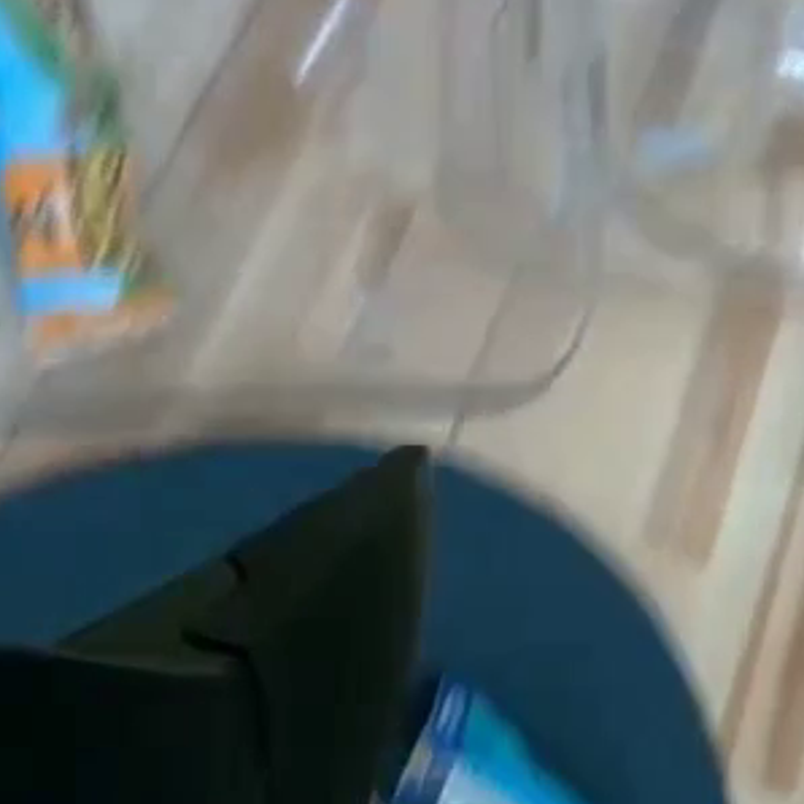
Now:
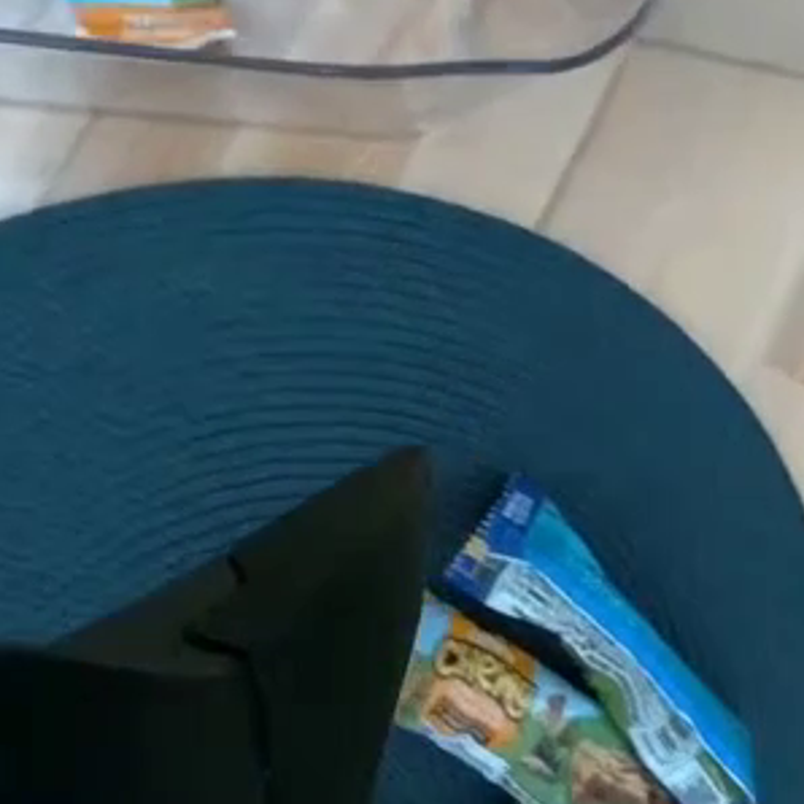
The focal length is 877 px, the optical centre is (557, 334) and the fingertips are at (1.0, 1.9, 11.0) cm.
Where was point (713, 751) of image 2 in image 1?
out of view
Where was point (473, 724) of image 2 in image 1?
out of view
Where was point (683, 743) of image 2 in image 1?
out of view
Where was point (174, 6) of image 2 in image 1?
[119, 300]
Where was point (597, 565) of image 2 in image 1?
[523, 746]
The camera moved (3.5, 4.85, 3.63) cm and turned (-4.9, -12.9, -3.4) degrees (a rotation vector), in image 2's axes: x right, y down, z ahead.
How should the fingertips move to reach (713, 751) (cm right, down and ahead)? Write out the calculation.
Match in image 1: out of view, so can't triangulate
Estimated depth ≈ 26.5 cm
Right of the camera = (x - centre x) * depth / focal length = (713 - 557) * 26.5 / 877 = 4.7 cm
Down from the camera = (y - centre y) * depth / focal length = (751 - 334) * 26.5 / 877 = 12.6 cm
Offset = (right, down, depth) - fingertips = (4.7, 12.6, 26.5) - (1.0, 1.9, 11.0) = (3.7, 10.7, 15.5) cm
Between the fingers? no
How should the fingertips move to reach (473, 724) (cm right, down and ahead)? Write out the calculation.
Match in image 1: out of view, so can't triangulate
Estimated depth ≈ 25.3 cm
Right of the camera = (x - centre x) * depth / focal length = (473 - 557) * 25.3 / 877 = -2.4 cm
Down from the camera = (y - centre y) * depth / focal length = (724 - 334) * 25.3 / 877 = 11.3 cm
Offset = (right, down, depth) - fingertips = (-2.4, 11.3, 25.3) - (1.0, 1.9, 11.0) = (-3.4, 9.4, 14.3) cm
Between the fingers? no
